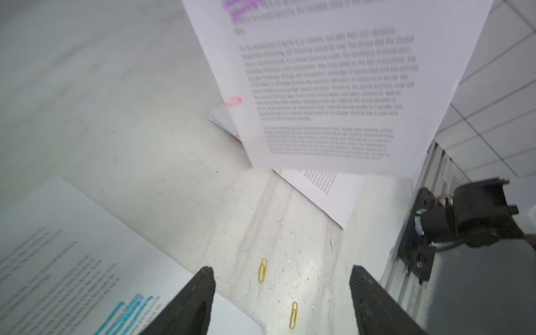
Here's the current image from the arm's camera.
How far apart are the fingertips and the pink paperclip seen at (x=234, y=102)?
16.2 cm

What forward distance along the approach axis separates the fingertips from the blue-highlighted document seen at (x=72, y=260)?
6.9 cm

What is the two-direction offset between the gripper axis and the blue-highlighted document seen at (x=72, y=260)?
Left: 20.9 cm / down: 7.7 cm

